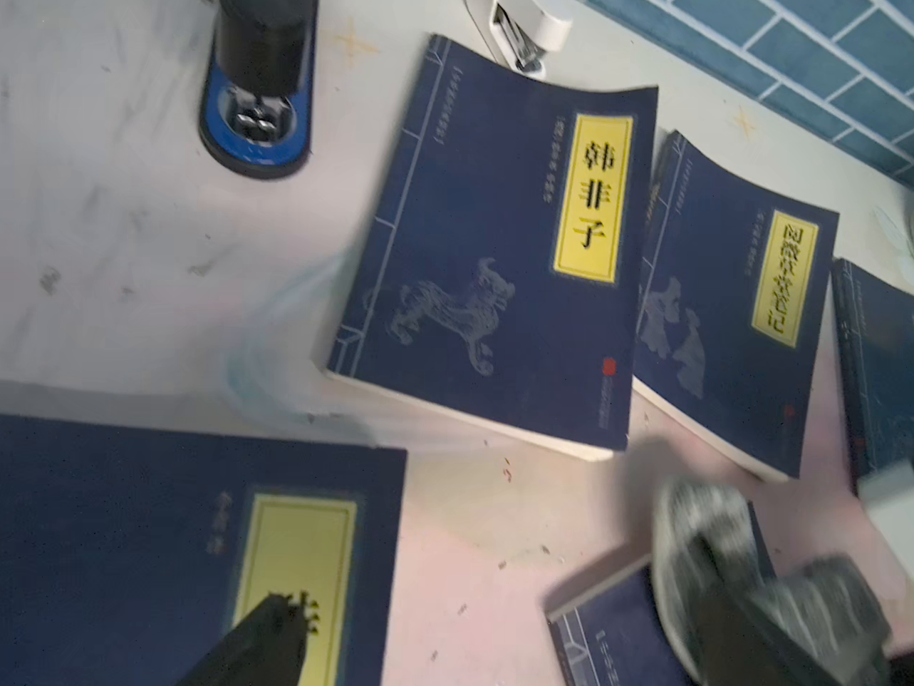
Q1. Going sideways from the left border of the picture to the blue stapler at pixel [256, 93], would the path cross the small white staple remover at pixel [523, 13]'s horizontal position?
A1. No.

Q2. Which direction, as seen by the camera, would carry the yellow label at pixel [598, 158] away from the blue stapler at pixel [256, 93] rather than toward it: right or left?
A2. Right.

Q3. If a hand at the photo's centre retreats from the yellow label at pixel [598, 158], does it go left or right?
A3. Left.

